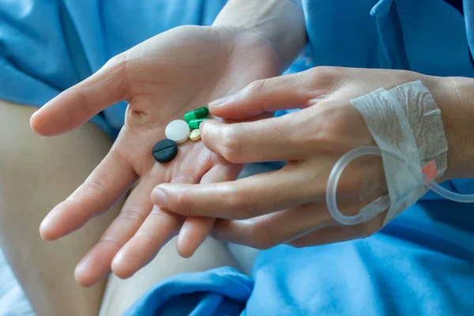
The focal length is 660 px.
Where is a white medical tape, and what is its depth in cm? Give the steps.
Pixel: (406, 138)
Edges: (403, 84), (406, 208)
Apparent size = sqrt((406 - 403)**2 + (208 - 84)**2) = 124 px
True size ~ 7.8 cm
Distance from the camera = focal length * true size / apparent size = 660 * 7.8 / 124 = 41.5 cm
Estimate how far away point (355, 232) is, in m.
0.440
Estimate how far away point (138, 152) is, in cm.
49.3
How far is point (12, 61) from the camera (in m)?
0.584
